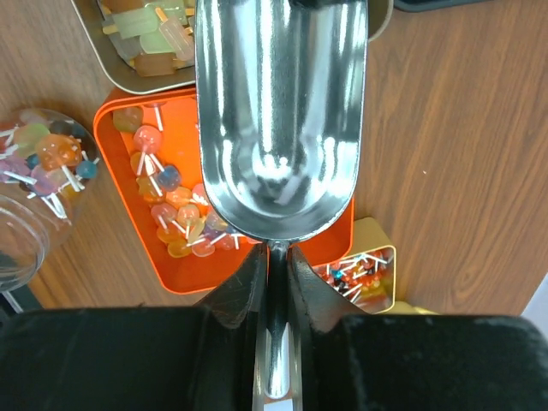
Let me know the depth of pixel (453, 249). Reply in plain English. Its depth is about 17.7 in.
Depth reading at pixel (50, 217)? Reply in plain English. It's about 8.7 in away.
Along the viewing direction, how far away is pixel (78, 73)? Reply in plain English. About 9.8 in.
